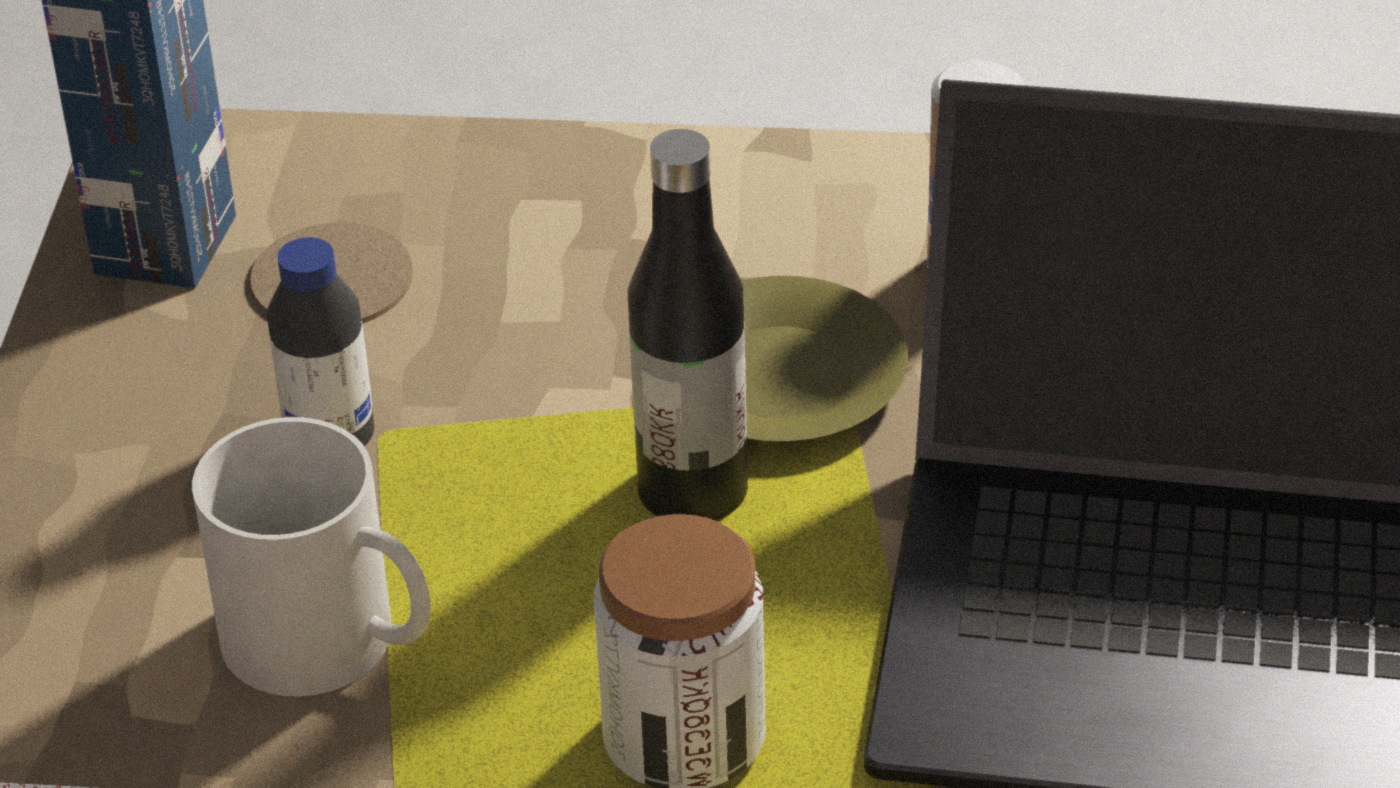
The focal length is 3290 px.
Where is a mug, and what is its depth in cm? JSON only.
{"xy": [304, 581], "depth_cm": 162.3}
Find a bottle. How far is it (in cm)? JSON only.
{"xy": [687, 344], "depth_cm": 167.8}
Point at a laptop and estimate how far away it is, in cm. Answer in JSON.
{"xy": [1152, 450], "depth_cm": 175.6}
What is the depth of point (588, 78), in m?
3.099
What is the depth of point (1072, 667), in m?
1.659
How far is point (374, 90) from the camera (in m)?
3.093
